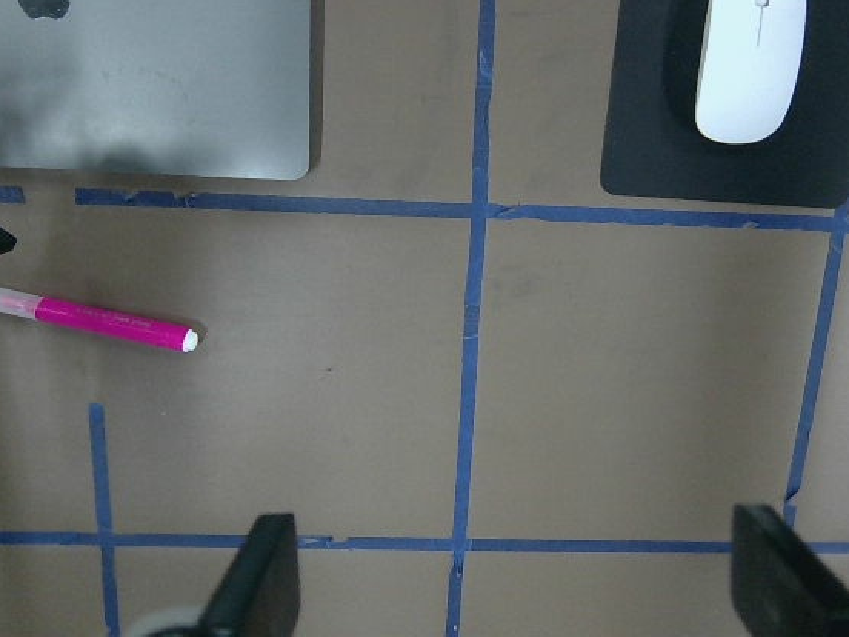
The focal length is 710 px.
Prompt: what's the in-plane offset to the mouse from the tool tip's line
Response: right 6.2 in; up 7.1 in

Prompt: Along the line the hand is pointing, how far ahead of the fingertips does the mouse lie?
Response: 10.6 in

